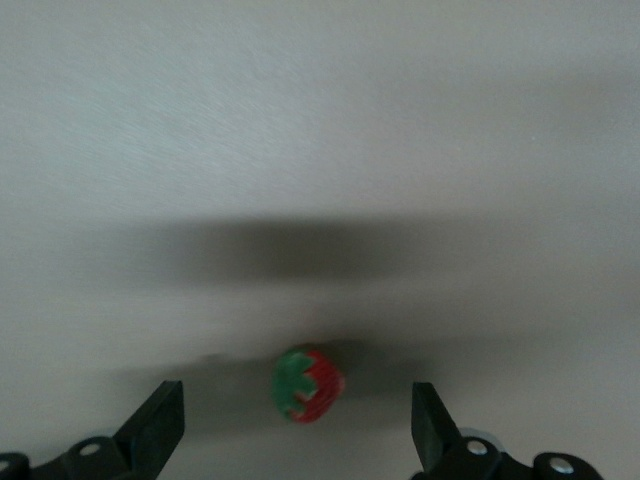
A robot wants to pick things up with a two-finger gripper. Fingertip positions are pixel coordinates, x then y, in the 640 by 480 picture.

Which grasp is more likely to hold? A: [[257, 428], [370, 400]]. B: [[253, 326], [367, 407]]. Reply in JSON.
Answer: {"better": "B", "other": "slips"}

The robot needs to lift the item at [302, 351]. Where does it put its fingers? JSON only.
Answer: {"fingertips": [[247, 391], [363, 363]]}

